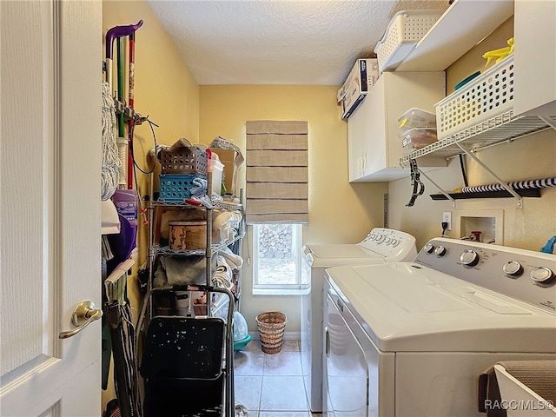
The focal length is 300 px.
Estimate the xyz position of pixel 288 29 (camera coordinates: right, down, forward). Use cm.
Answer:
(7, -122, 202)

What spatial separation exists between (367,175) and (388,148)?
1.61 ft

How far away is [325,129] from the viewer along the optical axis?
2947 mm

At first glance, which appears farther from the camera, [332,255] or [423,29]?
[332,255]

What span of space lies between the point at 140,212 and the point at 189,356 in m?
0.78

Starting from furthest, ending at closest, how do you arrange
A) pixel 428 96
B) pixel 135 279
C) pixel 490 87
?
pixel 428 96 → pixel 135 279 → pixel 490 87

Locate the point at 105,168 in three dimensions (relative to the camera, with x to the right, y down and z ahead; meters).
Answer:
(-0.57, -0.13, 0.98)

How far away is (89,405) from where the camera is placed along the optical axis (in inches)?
30.8

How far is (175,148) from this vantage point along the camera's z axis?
164 cm

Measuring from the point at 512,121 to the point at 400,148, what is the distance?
3.08 ft

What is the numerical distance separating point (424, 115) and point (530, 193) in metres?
0.62

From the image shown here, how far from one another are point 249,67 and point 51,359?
247 cm

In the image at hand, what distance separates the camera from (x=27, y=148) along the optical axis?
0.58 meters

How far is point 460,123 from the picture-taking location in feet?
4.05

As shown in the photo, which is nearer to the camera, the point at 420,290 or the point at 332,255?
the point at 420,290

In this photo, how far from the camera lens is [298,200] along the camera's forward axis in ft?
9.33

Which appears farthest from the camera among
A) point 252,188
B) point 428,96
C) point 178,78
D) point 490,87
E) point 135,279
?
point 252,188

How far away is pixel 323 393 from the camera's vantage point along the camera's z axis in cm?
171

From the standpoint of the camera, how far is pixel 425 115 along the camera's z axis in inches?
62.0

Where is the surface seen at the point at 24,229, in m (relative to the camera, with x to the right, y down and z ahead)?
(-0.49, 0.04, 0.58)

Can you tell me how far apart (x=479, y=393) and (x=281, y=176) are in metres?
2.28

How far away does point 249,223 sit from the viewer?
9.34ft

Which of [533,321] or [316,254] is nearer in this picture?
[533,321]
